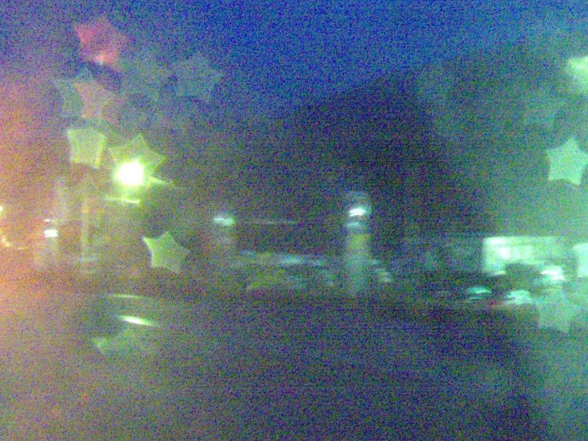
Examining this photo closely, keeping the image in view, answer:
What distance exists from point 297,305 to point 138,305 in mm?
2810

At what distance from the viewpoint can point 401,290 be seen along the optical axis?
11.0m

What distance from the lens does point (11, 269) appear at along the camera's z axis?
21.1 meters

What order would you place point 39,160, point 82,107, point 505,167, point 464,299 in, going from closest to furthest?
1. point 82,107
2. point 464,299
3. point 505,167
4. point 39,160

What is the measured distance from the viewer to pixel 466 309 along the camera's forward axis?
1006 cm

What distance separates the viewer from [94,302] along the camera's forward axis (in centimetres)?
1223

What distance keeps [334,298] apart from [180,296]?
12.1 feet

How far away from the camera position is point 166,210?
73.9 meters

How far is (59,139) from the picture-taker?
82.5 meters

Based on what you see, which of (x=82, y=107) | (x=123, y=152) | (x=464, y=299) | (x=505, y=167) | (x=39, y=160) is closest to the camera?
(x=82, y=107)

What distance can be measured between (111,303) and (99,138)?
218 feet

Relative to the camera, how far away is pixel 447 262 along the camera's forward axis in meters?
74.1

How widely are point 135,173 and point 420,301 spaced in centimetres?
6536

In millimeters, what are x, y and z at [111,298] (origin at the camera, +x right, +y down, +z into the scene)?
(-3483, 1480, 13012)

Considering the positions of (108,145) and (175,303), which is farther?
(108,145)

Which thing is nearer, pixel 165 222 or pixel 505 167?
pixel 505 167

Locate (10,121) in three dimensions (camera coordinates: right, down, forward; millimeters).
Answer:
(-7674, -2664, 18694)

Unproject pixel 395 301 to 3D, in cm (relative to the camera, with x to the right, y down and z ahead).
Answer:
(188, 145, 1143)

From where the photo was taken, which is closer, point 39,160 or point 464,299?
point 464,299

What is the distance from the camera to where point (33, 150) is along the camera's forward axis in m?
84.1

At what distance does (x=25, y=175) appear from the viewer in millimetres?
79991

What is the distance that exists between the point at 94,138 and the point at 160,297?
2519 inches

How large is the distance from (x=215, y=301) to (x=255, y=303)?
37.6 inches
